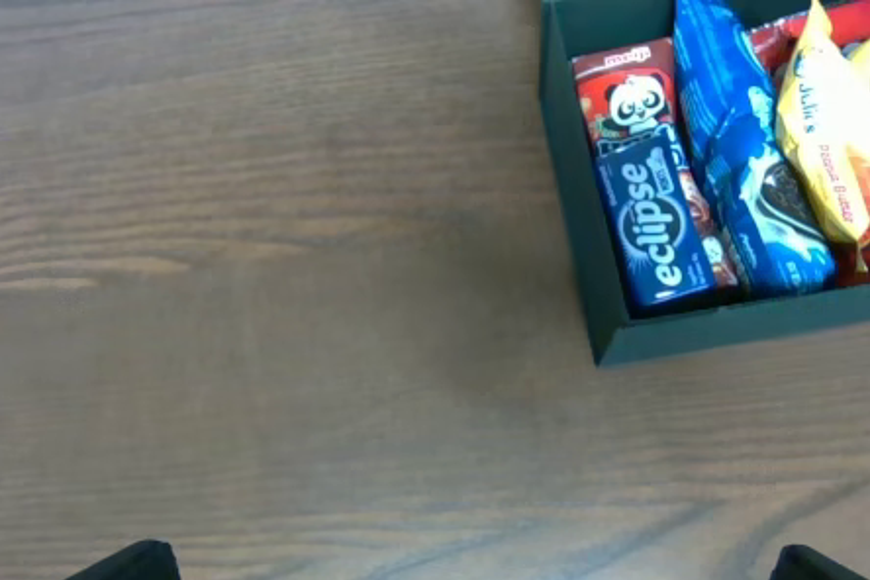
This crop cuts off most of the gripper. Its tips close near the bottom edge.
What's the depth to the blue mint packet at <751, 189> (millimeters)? Estimated at 310 millimetres.
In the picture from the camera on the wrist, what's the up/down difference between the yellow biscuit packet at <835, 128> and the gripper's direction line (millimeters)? Nudge it 38 millimetres up.
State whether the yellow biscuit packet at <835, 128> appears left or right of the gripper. Right, that's it.
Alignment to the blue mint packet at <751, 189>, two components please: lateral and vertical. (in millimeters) Move the gripper 139 millimetres right and 8 millimetres up.
